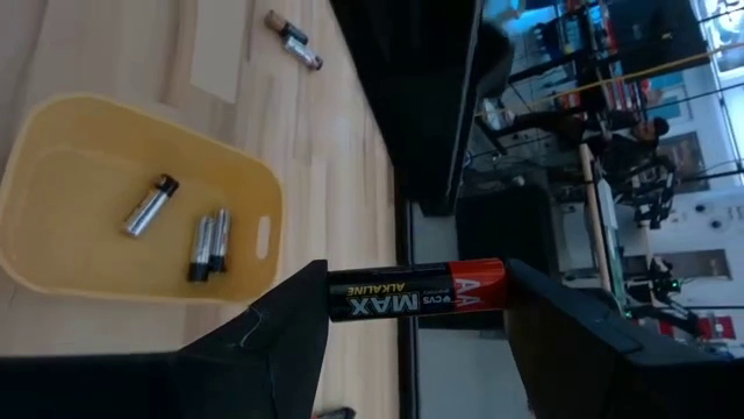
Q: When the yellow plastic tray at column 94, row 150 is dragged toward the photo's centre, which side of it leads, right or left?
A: right
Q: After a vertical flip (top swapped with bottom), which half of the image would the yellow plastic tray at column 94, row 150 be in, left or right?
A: left
